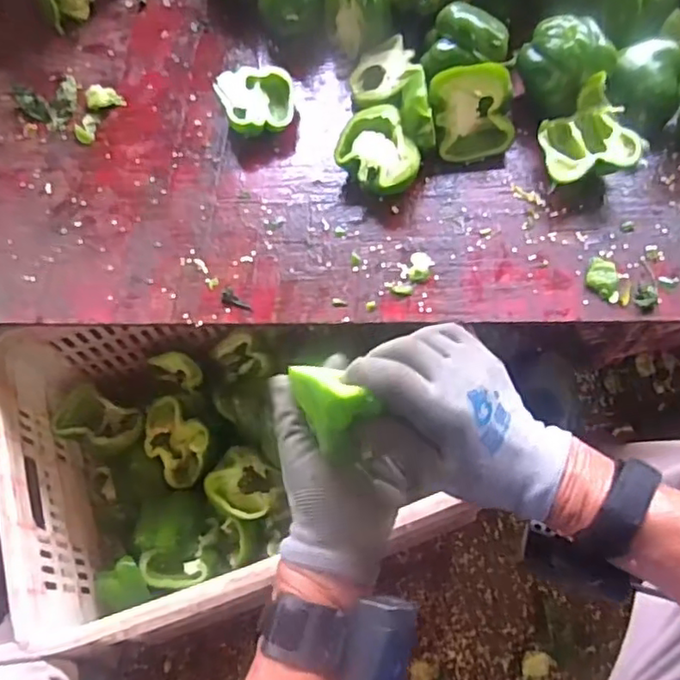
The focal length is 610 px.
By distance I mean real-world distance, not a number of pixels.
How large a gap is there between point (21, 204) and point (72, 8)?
0.30m

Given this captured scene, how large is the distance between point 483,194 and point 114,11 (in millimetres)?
553

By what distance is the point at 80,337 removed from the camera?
749mm

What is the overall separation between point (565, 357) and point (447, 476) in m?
0.63

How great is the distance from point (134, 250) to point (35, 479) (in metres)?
0.27

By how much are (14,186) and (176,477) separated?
37.7 cm

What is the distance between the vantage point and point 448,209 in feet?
2.15

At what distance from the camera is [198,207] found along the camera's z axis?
67.2cm

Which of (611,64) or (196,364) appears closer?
(611,64)

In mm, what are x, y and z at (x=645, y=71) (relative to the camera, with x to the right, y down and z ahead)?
(322, -280, 651)

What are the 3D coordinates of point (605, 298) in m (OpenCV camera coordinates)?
(0.260, -0.038, 0.593)

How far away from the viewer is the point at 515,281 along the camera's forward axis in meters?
0.61

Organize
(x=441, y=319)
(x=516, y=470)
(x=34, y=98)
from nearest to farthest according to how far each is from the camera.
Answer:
(x=516, y=470), (x=441, y=319), (x=34, y=98)

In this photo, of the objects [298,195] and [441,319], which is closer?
[441,319]

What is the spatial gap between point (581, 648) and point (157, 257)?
0.71 metres

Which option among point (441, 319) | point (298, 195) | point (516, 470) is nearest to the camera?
point (516, 470)

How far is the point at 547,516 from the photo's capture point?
1.167 feet

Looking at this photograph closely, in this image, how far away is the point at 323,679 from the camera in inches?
13.39

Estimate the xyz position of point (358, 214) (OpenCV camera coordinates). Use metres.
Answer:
(0.021, -0.130, 0.662)

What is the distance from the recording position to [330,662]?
345 millimetres

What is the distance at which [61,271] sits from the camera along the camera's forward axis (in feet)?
2.11

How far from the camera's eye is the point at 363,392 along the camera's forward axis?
0.35 m
